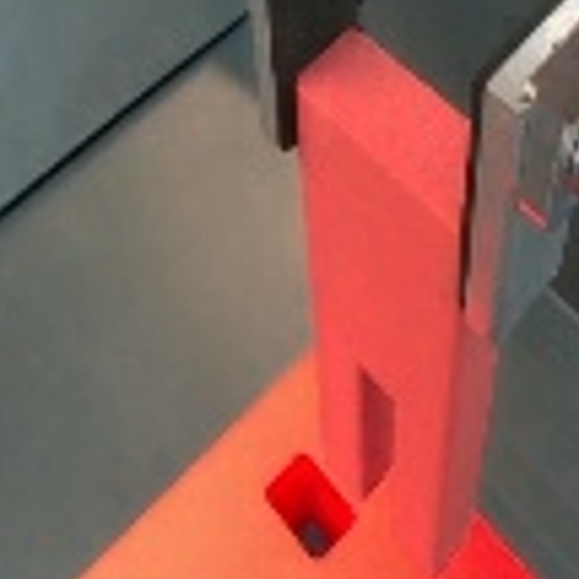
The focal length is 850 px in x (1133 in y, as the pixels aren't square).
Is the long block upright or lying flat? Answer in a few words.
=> upright
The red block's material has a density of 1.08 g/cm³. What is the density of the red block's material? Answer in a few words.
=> 1.08 g/cm³
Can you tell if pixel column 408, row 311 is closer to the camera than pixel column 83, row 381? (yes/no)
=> yes
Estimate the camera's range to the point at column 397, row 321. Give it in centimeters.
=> 16 cm
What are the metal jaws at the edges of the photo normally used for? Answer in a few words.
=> gripping and holding objects
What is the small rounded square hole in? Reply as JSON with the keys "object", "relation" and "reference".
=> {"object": "small rounded square hole", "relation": "in", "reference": "orange plate"}
